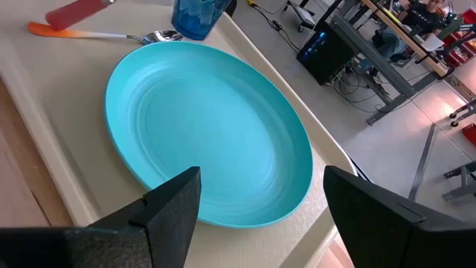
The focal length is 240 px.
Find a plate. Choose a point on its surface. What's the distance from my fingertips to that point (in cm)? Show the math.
Where the fingertips would meet: at (266, 174), depth ≈ 10.9 cm
Plate: at (209, 126), depth ≈ 29.3 cm
Forward = object depth - fingertip depth = 29.3 - 10.9 = 18.4 cm
Right of the fingertips ≈ -5.2 cm
Down from the fingertips ≈ -2.7 cm
Total distance = √(forward² + right² + down²) = √(18.4² + (-5.2)² + (-2.7)²) = 19.3 cm
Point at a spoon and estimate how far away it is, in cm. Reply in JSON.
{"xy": [105, 34], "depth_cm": 29.7}
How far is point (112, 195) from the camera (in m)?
0.20
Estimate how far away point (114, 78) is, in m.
0.23
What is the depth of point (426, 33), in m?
2.36
